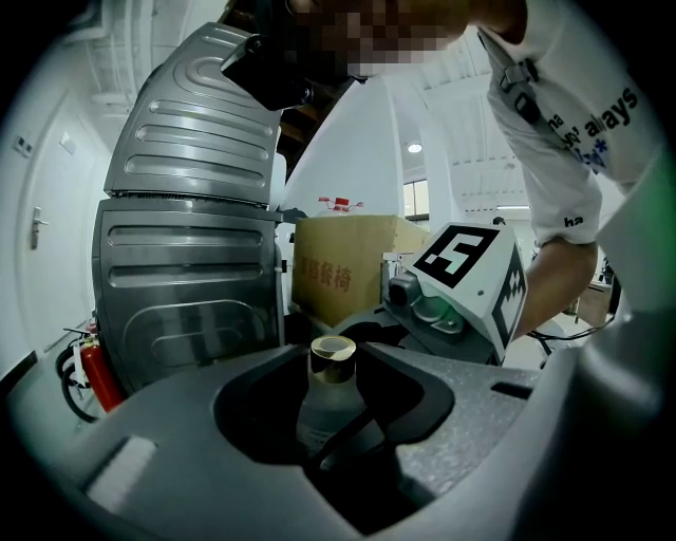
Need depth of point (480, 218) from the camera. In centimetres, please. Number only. 407.9
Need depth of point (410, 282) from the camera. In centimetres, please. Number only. 11.8
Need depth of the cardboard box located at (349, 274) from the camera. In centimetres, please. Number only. 53.2
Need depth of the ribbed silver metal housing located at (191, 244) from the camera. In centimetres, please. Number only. 28.3
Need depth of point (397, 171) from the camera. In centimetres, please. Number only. 91.0
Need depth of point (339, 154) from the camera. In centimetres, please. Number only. 122.2
